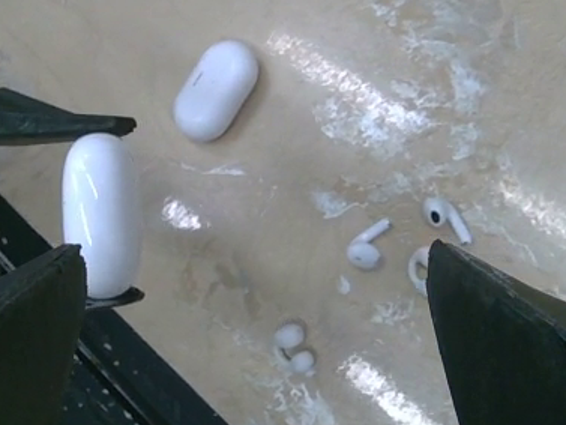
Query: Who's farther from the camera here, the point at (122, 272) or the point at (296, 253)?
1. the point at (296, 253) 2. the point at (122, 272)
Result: 1.
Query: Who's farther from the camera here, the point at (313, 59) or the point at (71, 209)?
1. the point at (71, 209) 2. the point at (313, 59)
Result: 2.
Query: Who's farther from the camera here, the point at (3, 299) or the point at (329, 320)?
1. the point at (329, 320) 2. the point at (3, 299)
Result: 1.
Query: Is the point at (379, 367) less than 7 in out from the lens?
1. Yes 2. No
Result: 2.
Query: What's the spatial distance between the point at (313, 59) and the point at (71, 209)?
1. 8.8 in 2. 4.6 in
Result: 1.
